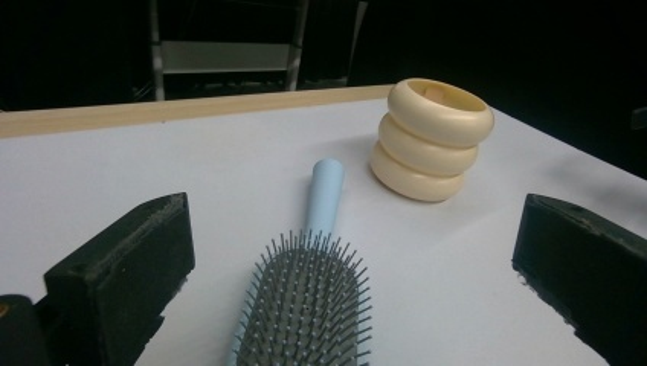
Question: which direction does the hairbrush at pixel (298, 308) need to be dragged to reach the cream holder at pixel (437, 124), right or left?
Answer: right

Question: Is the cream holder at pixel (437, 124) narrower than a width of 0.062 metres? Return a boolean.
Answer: false

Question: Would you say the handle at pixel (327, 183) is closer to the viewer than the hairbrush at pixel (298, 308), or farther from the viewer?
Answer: farther

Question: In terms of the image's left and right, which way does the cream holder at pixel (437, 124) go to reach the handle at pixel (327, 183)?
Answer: left

